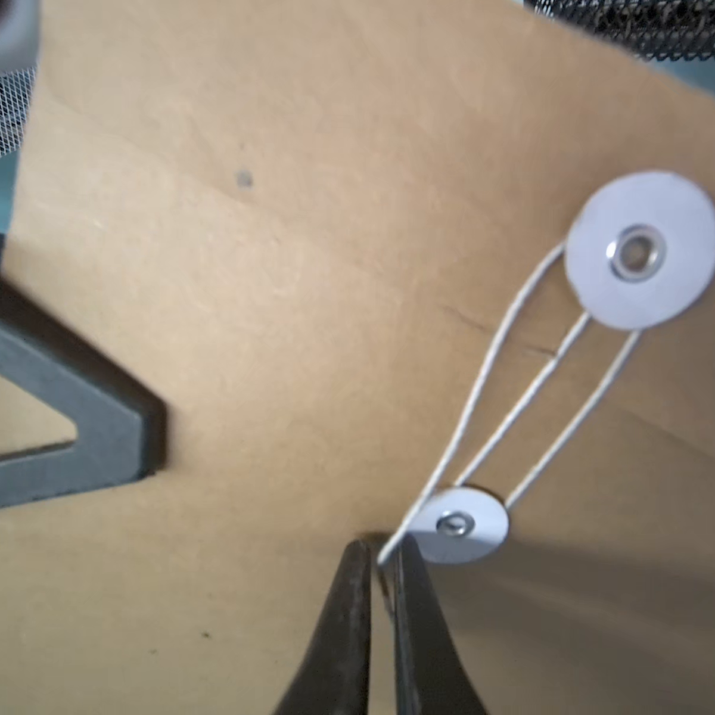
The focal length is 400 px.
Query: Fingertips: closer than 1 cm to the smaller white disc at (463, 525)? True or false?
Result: false
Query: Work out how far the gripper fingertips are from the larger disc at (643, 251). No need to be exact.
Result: around 3 in
